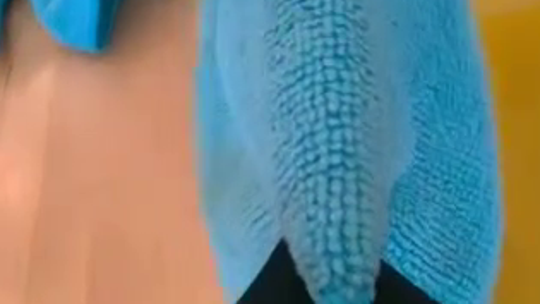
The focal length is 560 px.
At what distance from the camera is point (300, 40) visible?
10.4 cm

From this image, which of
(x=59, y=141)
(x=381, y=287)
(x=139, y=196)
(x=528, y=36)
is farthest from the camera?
(x=59, y=141)

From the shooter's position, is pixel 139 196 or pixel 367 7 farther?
pixel 139 196

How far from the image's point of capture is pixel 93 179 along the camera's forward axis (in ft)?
1.15

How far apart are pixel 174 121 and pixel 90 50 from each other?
8.9 centimetres

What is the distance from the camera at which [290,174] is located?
0.309ft

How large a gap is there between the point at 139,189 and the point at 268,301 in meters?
0.26

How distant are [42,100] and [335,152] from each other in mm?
364

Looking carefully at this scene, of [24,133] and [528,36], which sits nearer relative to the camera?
[528,36]

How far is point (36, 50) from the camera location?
0.44 metres

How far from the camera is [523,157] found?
0.24m

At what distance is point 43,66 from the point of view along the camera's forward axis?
42.5cm

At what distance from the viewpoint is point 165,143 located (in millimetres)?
336

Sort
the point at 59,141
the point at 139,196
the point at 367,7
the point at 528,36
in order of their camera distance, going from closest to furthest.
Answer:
the point at 367,7, the point at 528,36, the point at 139,196, the point at 59,141

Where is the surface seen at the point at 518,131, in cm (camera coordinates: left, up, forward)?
(-10.8, 0.9, 24.4)

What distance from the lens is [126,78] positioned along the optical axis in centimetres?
37.7

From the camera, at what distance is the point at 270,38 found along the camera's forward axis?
0.11 meters

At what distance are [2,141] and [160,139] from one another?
148 mm

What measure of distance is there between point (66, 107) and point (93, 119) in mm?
32

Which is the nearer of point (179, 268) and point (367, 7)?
point (367, 7)

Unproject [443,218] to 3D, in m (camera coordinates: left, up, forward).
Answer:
(-0.038, -0.015, 0.122)

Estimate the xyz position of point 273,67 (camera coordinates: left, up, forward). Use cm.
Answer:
(-0.1, 1.5, 10.4)

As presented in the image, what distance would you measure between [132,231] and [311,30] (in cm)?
24.1
